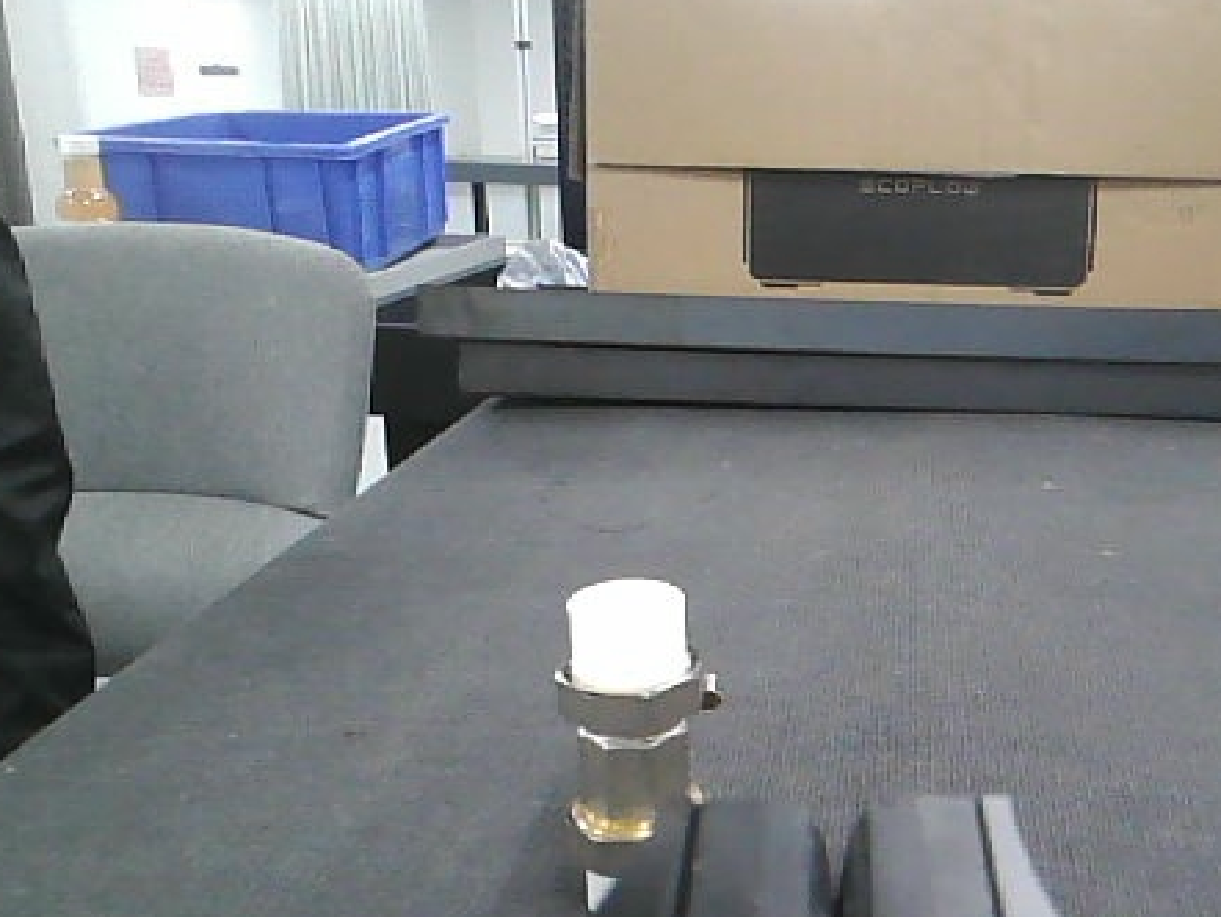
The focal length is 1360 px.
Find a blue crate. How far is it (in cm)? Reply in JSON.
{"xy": [261, 172], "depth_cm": 137.0}
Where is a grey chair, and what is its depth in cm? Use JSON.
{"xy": [194, 421], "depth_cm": 107.1}
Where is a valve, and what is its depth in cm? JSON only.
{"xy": [636, 716], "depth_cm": 34.6}
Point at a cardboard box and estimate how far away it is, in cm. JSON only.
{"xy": [924, 133], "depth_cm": 87.3}
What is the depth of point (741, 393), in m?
0.912
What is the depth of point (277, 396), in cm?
105.7
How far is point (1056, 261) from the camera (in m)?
0.894
